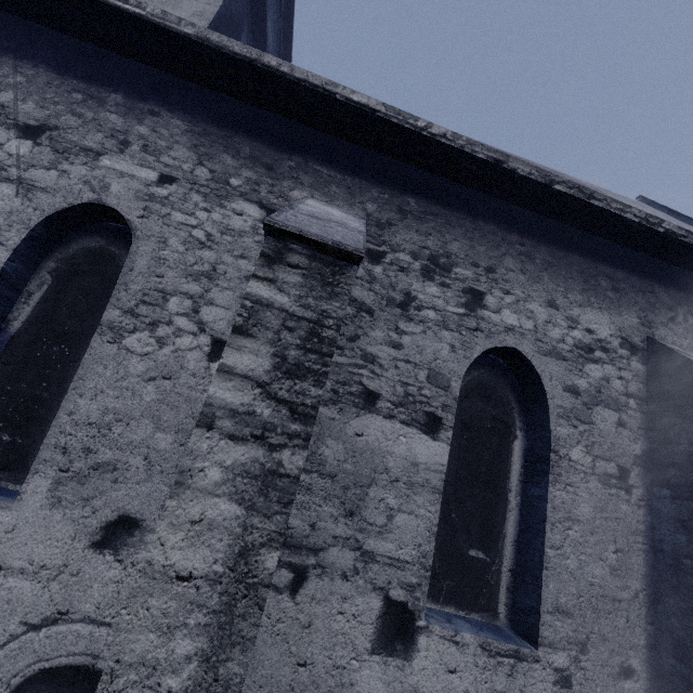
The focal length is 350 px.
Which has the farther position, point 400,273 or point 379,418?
point 400,273

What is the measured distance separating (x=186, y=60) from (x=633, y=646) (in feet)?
23.4

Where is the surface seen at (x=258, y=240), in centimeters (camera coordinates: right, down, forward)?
(-90, -108, 353)

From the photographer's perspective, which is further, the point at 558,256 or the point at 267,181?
the point at 558,256

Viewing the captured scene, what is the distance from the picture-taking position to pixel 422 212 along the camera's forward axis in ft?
13.1

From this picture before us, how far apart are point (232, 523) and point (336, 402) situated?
1607 mm

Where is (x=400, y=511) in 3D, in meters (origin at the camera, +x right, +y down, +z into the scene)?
(0.48, 1.48, 3.10)

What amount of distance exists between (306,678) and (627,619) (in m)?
2.97

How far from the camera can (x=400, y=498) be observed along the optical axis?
10.3ft

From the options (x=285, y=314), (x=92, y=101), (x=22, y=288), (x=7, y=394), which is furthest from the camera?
(x=92, y=101)

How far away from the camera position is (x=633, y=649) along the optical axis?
3164 mm

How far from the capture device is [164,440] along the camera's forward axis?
9.53 ft

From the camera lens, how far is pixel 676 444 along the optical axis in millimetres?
3492

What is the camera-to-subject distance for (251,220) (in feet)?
11.7

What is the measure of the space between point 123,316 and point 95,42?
3.15 meters

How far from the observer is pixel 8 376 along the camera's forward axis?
3.11m

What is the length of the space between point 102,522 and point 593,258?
18.9ft

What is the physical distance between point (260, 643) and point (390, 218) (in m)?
4.10

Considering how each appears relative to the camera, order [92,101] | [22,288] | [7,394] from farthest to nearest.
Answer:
[92,101], [22,288], [7,394]

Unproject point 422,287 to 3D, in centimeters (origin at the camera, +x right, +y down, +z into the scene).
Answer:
(83, -64, 375)

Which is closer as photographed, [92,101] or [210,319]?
[210,319]

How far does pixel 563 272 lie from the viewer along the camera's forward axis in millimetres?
4156

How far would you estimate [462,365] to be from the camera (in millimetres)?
3592
